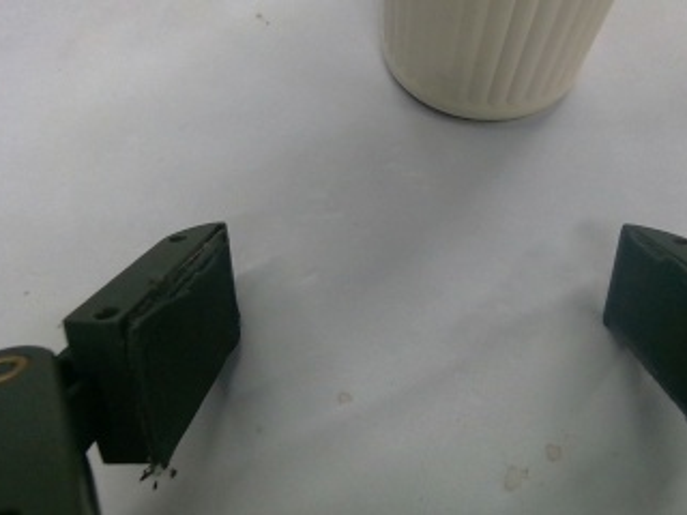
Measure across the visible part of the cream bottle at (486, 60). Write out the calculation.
Physical span ≈ 5.1 cm
Edge pixels: (385, 60), (582, 60)
Span in the image = 582 − 385 = 197 px
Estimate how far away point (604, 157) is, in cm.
12.2
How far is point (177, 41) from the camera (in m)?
0.135
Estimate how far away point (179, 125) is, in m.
0.123
